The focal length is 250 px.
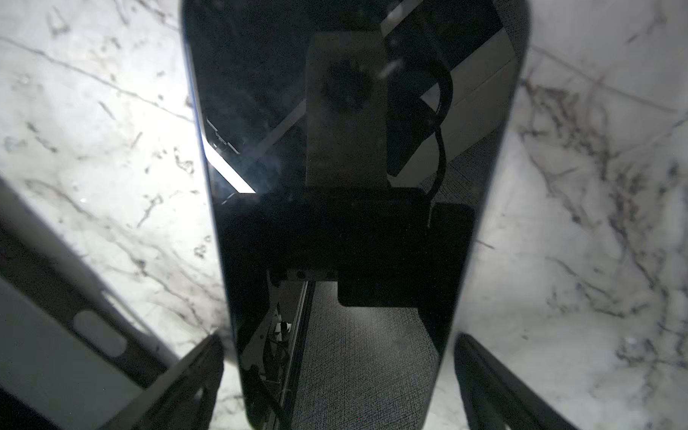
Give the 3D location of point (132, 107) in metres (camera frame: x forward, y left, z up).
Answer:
(0.064, 0.055, 0.026)

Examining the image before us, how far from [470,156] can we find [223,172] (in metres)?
0.07

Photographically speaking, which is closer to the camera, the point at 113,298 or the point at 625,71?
the point at 625,71

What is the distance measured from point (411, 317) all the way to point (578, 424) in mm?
99

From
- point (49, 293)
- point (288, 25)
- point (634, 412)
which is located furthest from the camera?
point (634, 412)

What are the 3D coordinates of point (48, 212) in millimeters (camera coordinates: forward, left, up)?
(75, 89, 1)

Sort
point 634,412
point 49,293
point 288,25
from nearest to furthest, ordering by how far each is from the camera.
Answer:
point 288,25, point 49,293, point 634,412

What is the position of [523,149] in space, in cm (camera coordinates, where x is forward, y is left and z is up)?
(6.9, -4.9, 1.7)

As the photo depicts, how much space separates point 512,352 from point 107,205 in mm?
147

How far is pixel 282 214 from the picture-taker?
0.07m

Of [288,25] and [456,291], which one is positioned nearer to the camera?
[288,25]

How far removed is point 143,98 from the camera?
64mm

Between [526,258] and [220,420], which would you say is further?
[220,420]

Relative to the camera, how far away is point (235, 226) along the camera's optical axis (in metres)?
0.08

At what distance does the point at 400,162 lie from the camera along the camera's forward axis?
68mm

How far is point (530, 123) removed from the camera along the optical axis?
0.07m

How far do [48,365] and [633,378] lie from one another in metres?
0.22

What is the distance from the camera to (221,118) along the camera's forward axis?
64 mm

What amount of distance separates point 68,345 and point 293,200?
9.0 centimetres

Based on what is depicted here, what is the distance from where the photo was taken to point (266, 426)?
11.1 cm

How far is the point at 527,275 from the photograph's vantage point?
0.09 metres

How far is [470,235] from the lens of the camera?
0.260ft

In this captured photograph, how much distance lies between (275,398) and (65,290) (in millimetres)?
81
